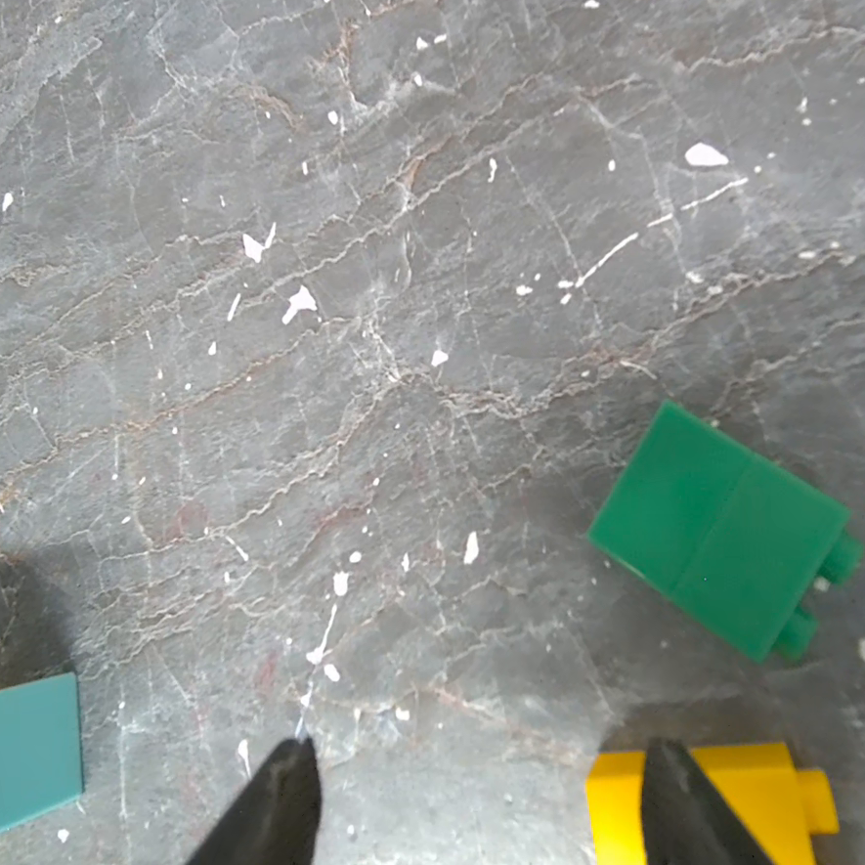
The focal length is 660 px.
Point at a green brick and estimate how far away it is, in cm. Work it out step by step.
Location: (707, 518)
Opposite edges: (684, 610), (772, 463)
Apparent size = sqrt((772 - 684)^2 + (610 - 463)^2) = 171 px
Real size: about 3.1 cm
Distance = focal length * real size / apparent size = 660 * 3.1 / 171 = 12.0 cm
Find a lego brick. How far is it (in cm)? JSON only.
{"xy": [9, 766], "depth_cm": 17.1}
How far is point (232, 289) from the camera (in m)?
0.192
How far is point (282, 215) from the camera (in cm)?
19.0
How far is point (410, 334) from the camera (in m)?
0.171
